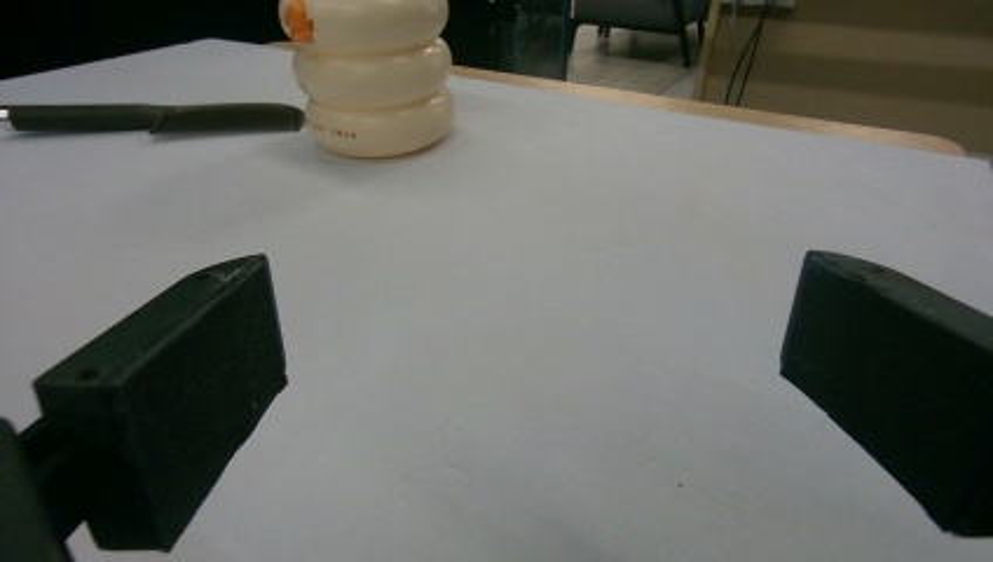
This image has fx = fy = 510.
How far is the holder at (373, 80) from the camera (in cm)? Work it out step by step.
True size ≈ 9.1 cm
Edge pixels: (298, 79), (446, 79)
Size in pixels = 446 − 298 = 148 px
Depth = focal length × true size ÷ size in pixels = 510 × 9.1 ÷ 148 = 31.4 cm
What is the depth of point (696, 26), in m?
3.248
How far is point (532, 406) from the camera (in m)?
0.171
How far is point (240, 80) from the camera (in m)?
0.497
